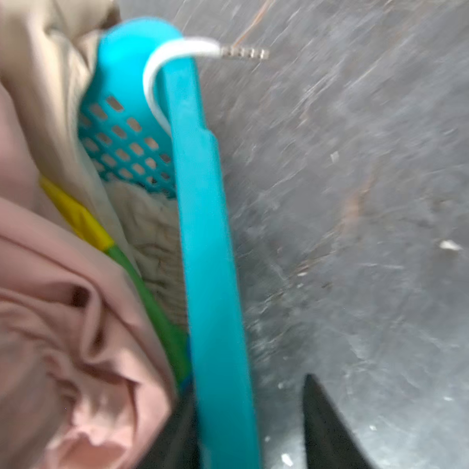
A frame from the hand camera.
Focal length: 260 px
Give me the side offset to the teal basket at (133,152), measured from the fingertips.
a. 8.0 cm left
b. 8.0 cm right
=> a. 8.0 cm left
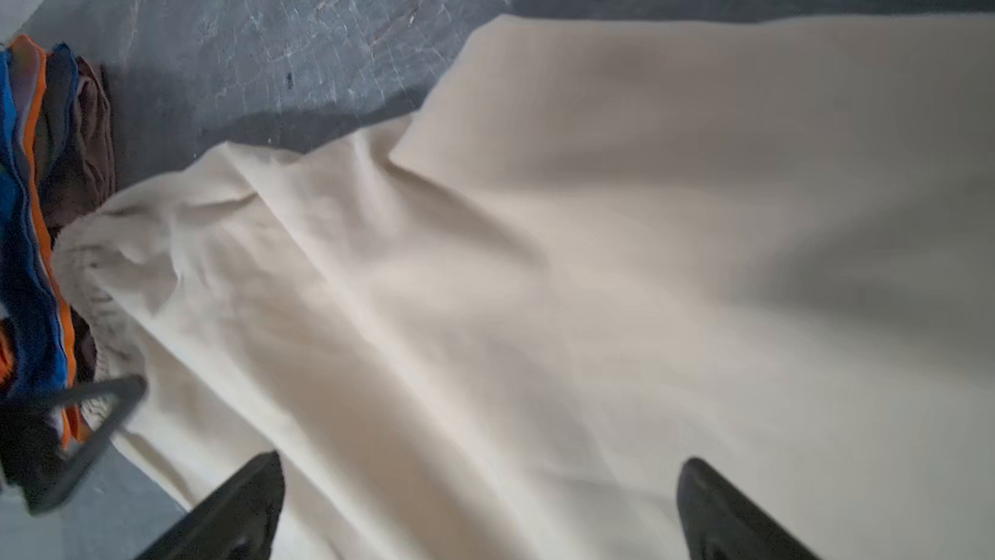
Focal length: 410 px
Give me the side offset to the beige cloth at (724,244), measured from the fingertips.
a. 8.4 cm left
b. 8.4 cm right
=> b. 8.4 cm right
